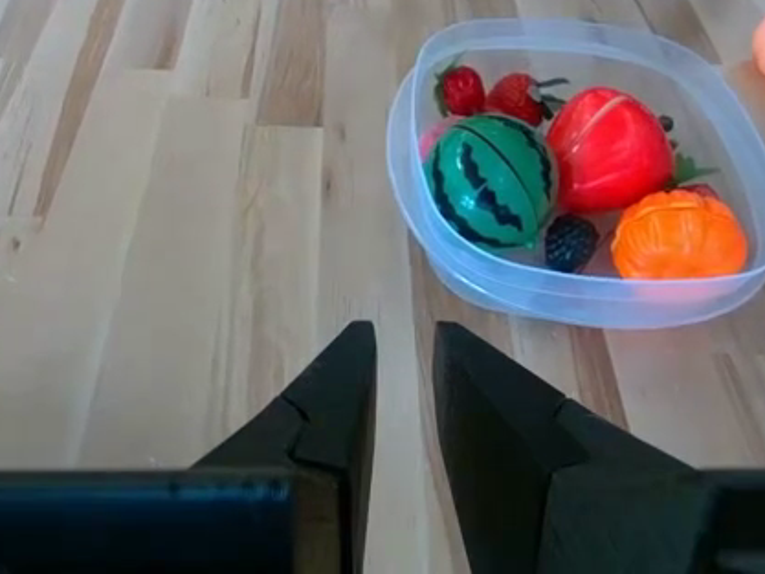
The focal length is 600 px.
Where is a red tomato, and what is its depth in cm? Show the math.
Location: (611, 147)
Opposite edges: (597, 87), (623, 207)
Span in the image = sqrt((623 - 597)**2 + (207 - 87)**2) = 123 px
Actual span ~ 5.5 cm
Distance from the camera = focal length * actual span / span in the image = 600 * 5.5 / 123 = 26.8 cm
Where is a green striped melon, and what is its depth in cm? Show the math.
Location: (490, 176)
Opposite edges: (430, 185), (551, 185)
Span in the image = 551 - 430 = 121 px
Actual span ~ 4.8 cm
Distance from the camera = focal length * actual span / span in the image = 600 * 4.8 / 121 = 23.8 cm
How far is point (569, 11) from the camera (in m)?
0.411
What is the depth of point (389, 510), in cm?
22.4
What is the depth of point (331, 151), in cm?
32.4
